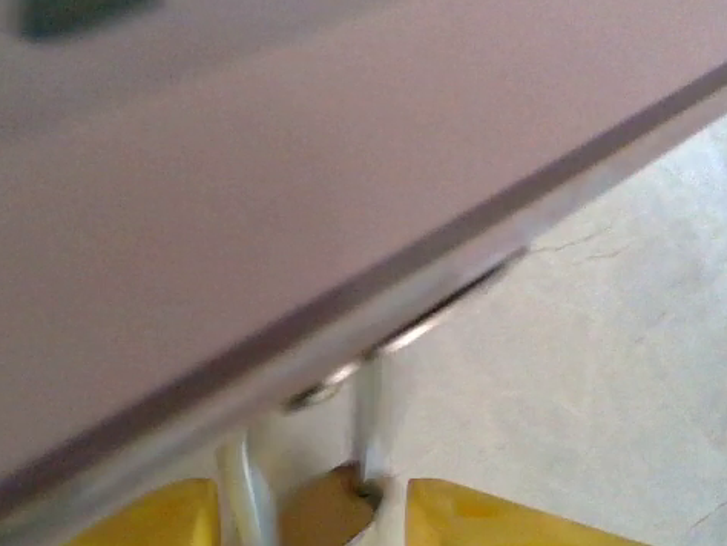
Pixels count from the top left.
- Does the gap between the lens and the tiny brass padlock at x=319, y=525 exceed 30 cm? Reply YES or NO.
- NO
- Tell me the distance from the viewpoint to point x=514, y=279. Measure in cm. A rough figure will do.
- 15 cm
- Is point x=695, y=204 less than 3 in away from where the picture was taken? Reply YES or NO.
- NO
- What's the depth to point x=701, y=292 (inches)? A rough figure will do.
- 7 in
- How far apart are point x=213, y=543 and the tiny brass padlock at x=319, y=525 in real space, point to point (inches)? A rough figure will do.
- 1 in
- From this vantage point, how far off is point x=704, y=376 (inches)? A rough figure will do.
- 7 in
